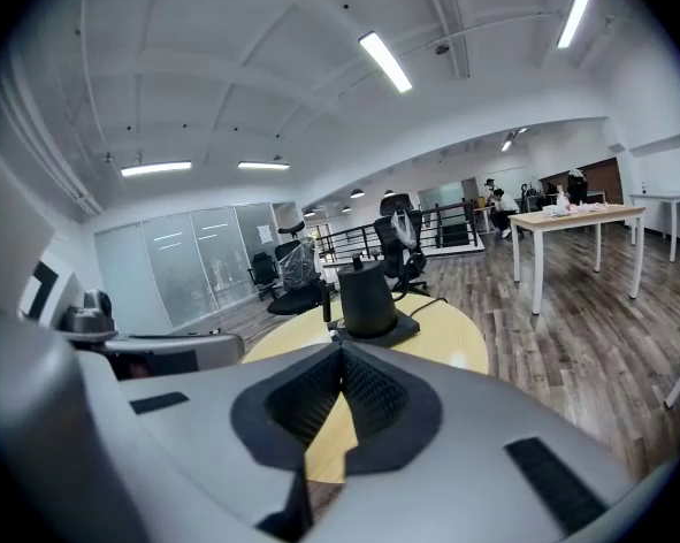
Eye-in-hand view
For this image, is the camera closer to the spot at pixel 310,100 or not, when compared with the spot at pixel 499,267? No
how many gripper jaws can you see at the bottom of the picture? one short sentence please there are two gripper jaws.
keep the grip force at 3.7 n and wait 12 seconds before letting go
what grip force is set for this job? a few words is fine 3.7 n
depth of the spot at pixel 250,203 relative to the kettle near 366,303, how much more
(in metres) 3.76 m
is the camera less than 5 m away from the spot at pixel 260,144 Yes
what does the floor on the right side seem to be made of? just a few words wood or wood-look planks
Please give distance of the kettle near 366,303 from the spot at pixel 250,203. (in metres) 4.88 m
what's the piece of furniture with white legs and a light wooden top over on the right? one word table
